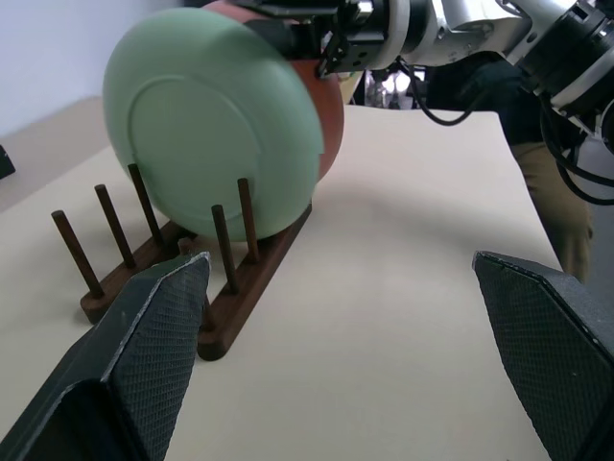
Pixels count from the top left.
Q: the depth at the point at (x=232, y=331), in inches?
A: The point at (x=232, y=331) sits 10.8 in from the camera.
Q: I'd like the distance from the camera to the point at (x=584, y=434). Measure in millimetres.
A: The depth of the point at (x=584, y=434) is 62 mm.
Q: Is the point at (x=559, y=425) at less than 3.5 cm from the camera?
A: No
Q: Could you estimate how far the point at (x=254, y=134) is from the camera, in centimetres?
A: The point at (x=254, y=134) appears at a camera distance of 26.4 cm.
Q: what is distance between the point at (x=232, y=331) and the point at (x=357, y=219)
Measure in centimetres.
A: The direct distance between the point at (x=232, y=331) and the point at (x=357, y=219) works out to 18.4 cm.
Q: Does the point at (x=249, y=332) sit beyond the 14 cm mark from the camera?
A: Yes
